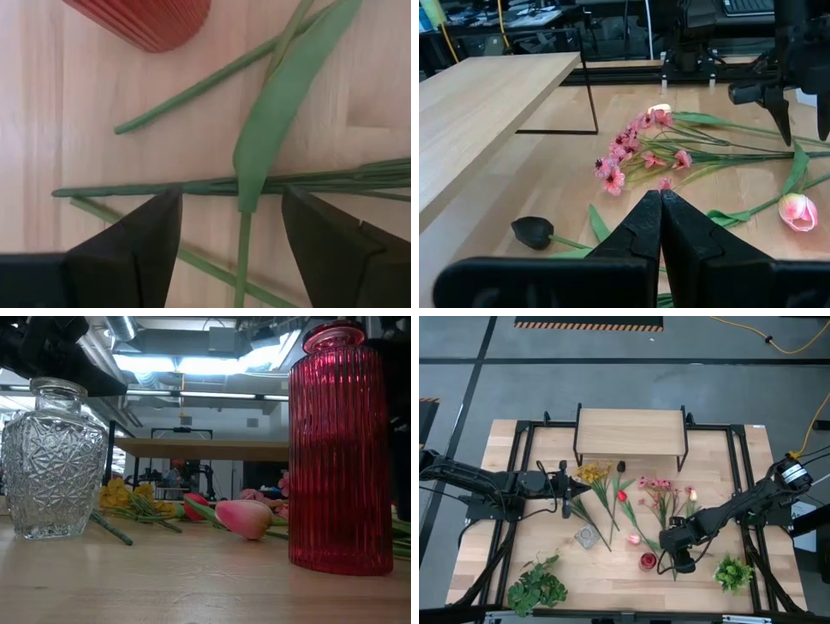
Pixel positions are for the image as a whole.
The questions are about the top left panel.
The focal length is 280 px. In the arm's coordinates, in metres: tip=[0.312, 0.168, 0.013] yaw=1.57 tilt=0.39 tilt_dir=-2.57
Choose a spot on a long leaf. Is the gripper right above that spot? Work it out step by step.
Long leaf: at (283, 94)
Where the gripper would land: (238, 194)
Error right in the picture ≈ 0.018 m
Error up in the picture ≈ 0.042 m
Picture right, in the arm's axes = (cos(yaw), sin(yaw)) = (cos(1.57), sin(1.57)) = (0.001, 1.000)
Picture up, in the arm's axes = (-sin(yaw), cos(yaw)) = (-1.000, 0.001)
Move = error right × picture right + error up × picture up = 0.018 × (0.001, 1.000) + 0.042 × (-1.000, 0.001) = (-0.042, 0.018) m
Target = tip + move = (0.312, 0.168) + (-0.042, 0.018) = (0.270, 0.186) m
Length of the move = √((-0.042)² + 0.018²) = 0.046 m
Lined up (within 0.02 m)? 0.046 ≥ 0.02, so no
